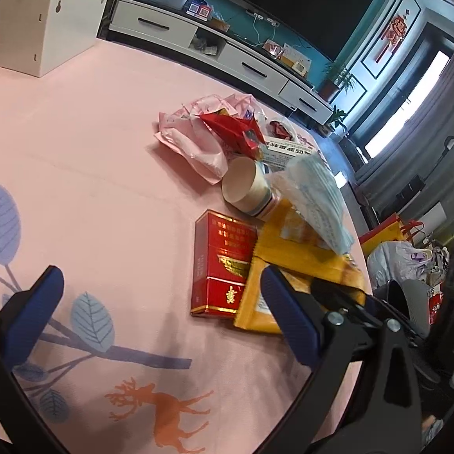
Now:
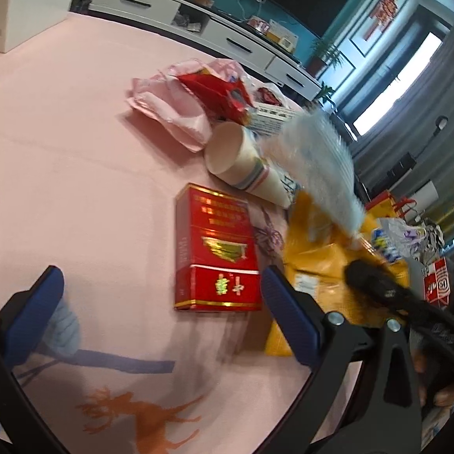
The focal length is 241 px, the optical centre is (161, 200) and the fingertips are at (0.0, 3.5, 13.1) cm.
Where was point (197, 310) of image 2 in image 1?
[210, 315]
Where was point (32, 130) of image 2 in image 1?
[71, 156]
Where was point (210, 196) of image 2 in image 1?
[225, 221]
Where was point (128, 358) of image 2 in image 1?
[153, 355]
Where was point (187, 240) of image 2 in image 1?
[204, 257]
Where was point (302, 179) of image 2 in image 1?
[302, 209]
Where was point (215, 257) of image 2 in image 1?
[227, 272]
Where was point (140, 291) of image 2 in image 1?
[163, 299]
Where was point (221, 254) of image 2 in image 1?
[232, 270]
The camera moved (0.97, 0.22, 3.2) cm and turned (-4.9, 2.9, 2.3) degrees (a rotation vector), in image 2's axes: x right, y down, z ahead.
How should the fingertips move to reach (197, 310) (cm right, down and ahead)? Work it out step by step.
Same point in image 1: (210, 315)
Lens distortion: too large to triangulate
Estimated depth ≈ 13.5 cm
Right of the camera ≈ 2.2 cm
Down from the camera ≈ 6.7 cm
From the fingertips = (right, down, depth) − fingertips = (2.2, 6.7, 13.5) − (0.0, 3.5, 13.1) = (2.2, 3.2, 0.4) cm
Between the fingers? no
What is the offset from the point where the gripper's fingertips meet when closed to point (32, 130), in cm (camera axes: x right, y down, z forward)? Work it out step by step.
Same point in image 1: (71, 156)
Lens distortion: too large to triangulate
Estimated depth ≈ 17.4 cm
Right of the camera ≈ -10.7 cm
Down from the camera ≈ -5.9 cm
From the fingertips = (right, down, depth) − fingertips = (-10.7, -5.9, 17.4) − (0.0, 3.5, 13.1) = (-10.7, -9.4, 4.3) cm
Between the fingers? no
